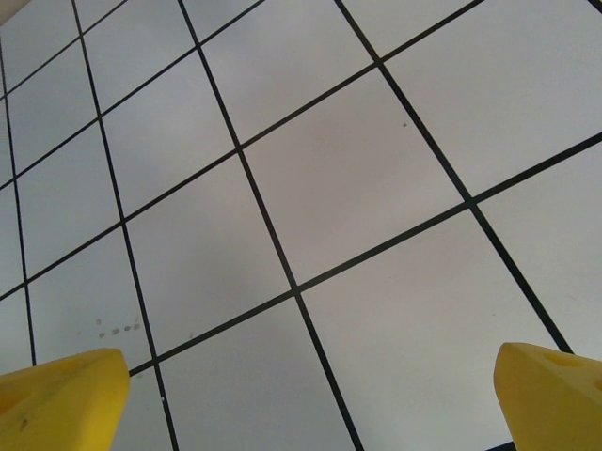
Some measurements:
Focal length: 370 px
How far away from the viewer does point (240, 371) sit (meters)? 0.203 m
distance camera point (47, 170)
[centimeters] 30.4 cm
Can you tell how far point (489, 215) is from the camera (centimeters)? 17.7 cm
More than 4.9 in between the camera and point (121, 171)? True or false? true
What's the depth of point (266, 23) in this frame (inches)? 10.1 in
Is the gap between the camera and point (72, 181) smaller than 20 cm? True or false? false
